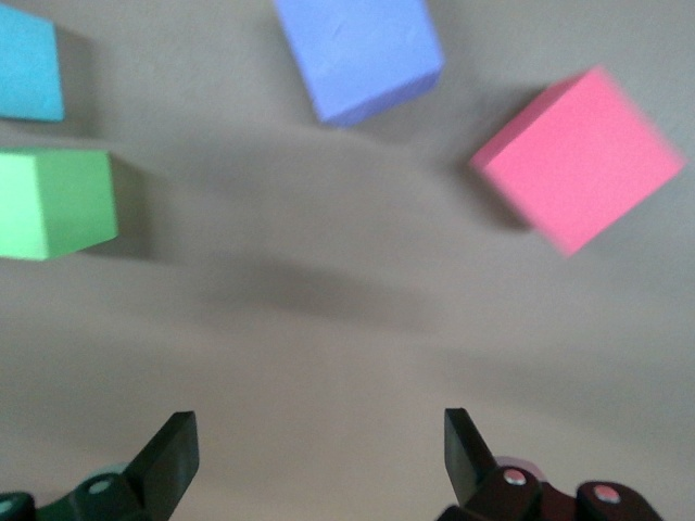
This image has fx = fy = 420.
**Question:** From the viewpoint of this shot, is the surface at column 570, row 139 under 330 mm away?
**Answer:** Yes.

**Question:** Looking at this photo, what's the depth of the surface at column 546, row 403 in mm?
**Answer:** 280 mm.

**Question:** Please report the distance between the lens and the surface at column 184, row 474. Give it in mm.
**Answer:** 137 mm.

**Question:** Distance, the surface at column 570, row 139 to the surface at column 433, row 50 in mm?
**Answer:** 70 mm.

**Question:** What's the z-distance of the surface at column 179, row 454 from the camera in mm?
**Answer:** 133 mm.

